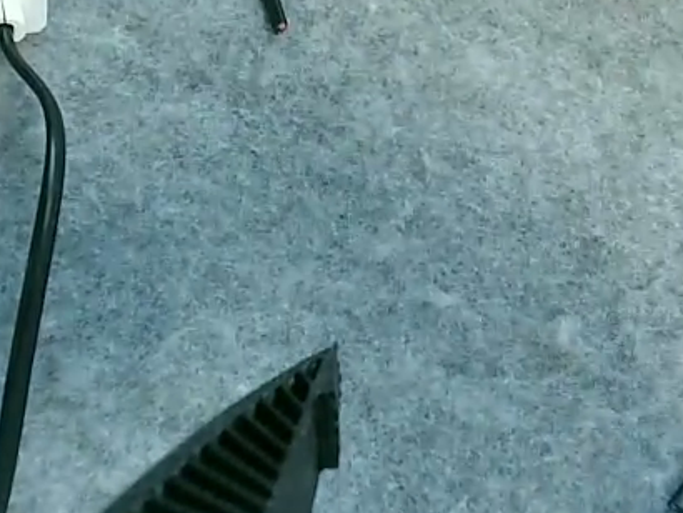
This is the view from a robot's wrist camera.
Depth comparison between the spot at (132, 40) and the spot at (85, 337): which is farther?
spot at (132, 40)
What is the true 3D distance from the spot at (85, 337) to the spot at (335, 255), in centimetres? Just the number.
8.6
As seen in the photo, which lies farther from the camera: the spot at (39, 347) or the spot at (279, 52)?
spot at (279, 52)
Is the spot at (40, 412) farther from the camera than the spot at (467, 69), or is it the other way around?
spot at (467, 69)
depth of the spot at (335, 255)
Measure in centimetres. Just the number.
25.6
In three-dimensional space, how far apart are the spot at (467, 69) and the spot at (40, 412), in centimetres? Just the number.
18.8
